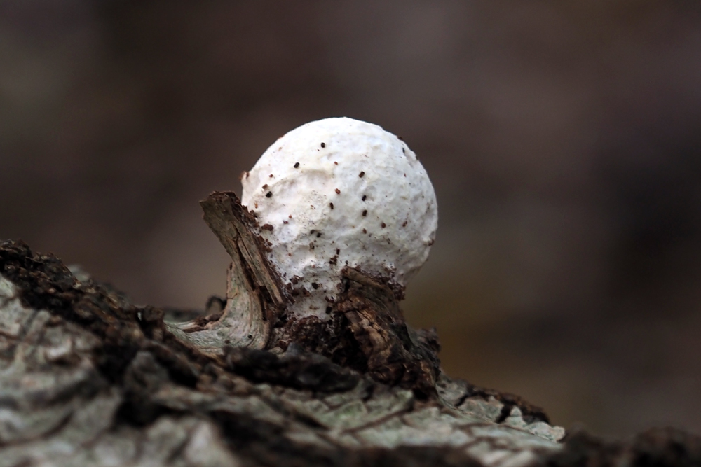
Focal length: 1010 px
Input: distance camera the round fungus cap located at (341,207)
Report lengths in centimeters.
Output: 14.8 centimeters
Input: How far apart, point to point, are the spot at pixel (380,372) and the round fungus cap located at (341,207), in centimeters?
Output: 2.7 centimeters
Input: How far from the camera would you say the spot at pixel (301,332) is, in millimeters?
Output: 148 millimeters
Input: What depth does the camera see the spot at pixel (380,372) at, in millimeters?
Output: 134 millimeters
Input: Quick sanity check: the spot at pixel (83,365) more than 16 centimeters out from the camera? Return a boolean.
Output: False
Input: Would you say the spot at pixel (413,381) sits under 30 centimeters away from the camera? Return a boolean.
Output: True
